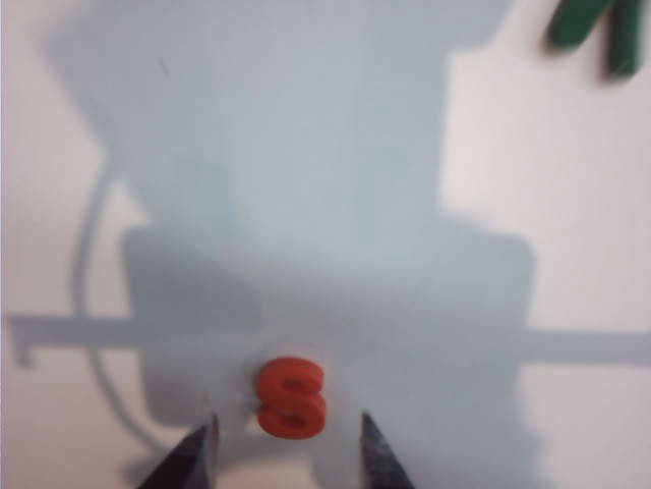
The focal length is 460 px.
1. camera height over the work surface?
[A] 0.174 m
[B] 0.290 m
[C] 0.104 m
C
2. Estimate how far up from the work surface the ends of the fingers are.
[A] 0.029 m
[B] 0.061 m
A
